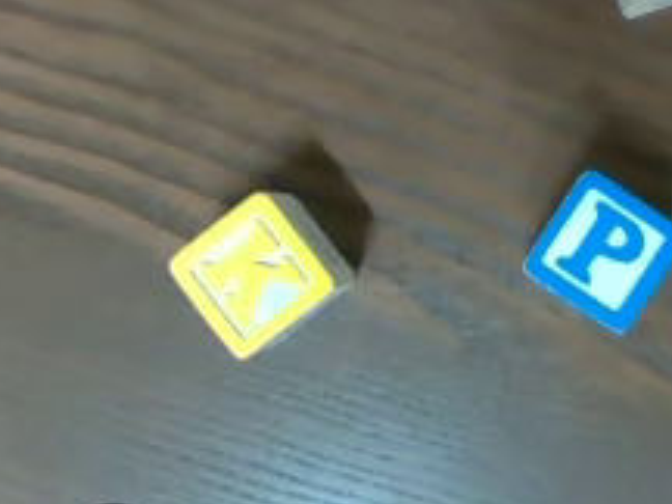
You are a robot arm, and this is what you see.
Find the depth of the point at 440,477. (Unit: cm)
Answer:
The point at 440,477 sits about 27.8 centimeters away.
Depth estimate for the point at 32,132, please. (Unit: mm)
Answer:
Its depth is about 296 millimeters.
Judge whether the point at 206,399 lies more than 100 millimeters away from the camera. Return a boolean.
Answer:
true
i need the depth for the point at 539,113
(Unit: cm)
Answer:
Approximately 27.0 centimeters.
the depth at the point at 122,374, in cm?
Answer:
The camera is 29.3 centimeters from the point at 122,374.
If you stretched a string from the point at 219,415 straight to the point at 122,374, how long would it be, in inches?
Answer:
approx 1.1 inches
